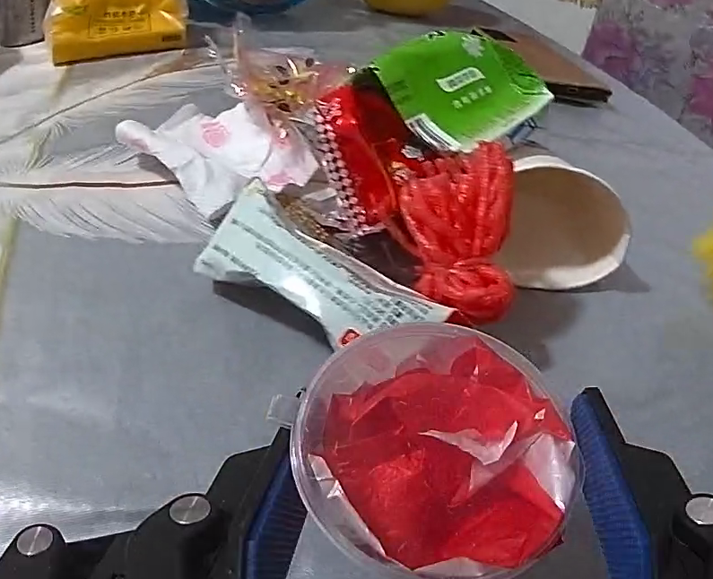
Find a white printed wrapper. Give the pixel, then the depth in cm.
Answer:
(306, 264), 18.8 cm

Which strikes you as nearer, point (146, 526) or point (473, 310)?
point (146, 526)

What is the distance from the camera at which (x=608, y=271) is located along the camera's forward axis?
0.245 metres

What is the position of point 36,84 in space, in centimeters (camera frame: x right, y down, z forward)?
(-25.2, -14.9, 35.2)

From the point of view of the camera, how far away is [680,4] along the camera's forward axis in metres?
0.560

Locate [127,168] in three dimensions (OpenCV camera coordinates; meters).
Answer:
(-0.129, -0.065, 0.283)

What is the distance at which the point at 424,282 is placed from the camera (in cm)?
19.2

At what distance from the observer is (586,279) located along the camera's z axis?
249mm

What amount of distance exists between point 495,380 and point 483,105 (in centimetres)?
16.1

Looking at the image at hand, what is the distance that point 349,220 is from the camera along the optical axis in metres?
0.228

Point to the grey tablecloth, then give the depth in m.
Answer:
[91,408], 0.175 m

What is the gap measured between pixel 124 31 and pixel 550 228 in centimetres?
37.0

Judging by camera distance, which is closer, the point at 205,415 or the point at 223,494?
the point at 223,494

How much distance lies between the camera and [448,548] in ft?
0.300

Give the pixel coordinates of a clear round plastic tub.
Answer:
[438,459]

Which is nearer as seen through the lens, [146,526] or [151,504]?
[146,526]

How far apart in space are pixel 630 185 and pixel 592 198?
0.145m

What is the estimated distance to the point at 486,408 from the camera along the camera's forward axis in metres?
0.107

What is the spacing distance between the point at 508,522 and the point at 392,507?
0.073ft

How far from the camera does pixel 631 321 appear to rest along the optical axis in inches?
9.49
